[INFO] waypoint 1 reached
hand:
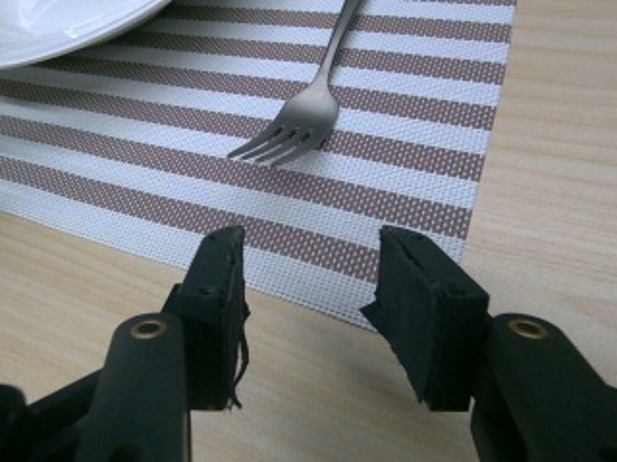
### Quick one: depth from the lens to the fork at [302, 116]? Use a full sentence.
From where the picture was taken, the fork at [302, 116] is about 0.168 meters away.

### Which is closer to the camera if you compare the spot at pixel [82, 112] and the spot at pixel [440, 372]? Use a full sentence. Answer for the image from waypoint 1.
Of the spot at pixel [440, 372] and the spot at pixel [82, 112], the one nearer the lens is the spot at pixel [440, 372].

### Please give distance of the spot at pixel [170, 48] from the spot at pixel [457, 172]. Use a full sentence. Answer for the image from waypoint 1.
The vector from the spot at pixel [170, 48] to the spot at pixel [457, 172] has a length of 0.151 meters.

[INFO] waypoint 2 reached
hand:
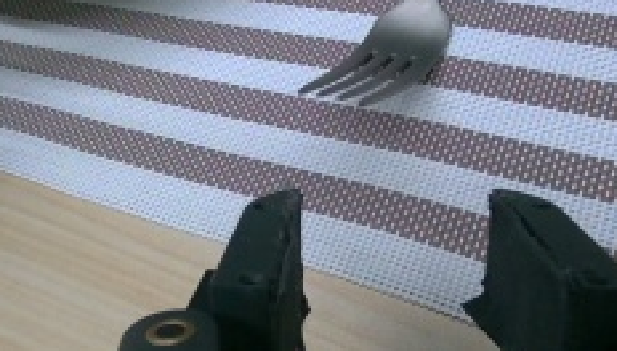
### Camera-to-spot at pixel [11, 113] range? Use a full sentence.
The spot at pixel [11, 113] appears at a camera distance of 0.204 meters.

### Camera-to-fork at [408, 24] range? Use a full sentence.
The camera is separated from the fork at [408, 24] by 0.170 meters.

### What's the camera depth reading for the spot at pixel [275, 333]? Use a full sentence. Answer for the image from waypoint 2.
The camera sees the spot at pixel [275, 333] at a depth of 0.072 meters.

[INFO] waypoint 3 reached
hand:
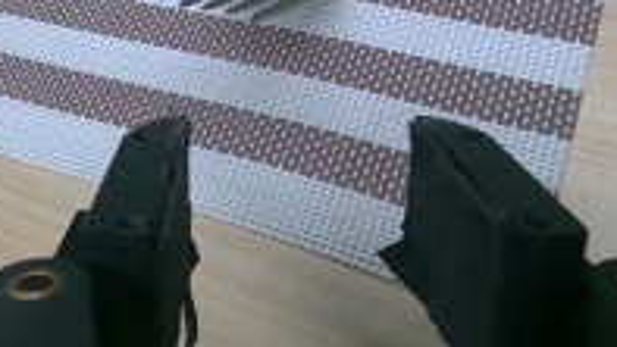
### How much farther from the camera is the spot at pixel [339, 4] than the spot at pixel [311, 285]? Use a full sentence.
Along the optical axis, the spot at pixel [339, 4] is offset behind the spot at pixel [311, 285] by 0.025 meters.

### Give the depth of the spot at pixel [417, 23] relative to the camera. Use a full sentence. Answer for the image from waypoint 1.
Relative to the camera, the spot at pixel [417, 23] sits at a depth of 0.187 meters.

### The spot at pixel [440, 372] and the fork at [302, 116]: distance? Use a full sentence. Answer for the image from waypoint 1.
The direct distance between the spot at pixel [440, 372] and the fork at [302, 116] works out to 0.119 meters.

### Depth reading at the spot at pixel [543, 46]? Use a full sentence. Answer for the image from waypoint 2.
The camera depth at the spot at pixel [543, 46] is 0.156 meters.

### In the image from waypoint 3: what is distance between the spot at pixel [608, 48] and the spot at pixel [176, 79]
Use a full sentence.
Taking depth into account, the spot at pixel [608, 48] and the spot at pixel [176, 79] are 0.093 meters apart.

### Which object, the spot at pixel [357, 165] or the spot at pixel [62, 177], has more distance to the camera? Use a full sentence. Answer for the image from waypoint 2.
Of the pair the spot at pixel [357, 165] and the spot at pixel [62, 177], the one farther out is the spot at pixel [62, 177].

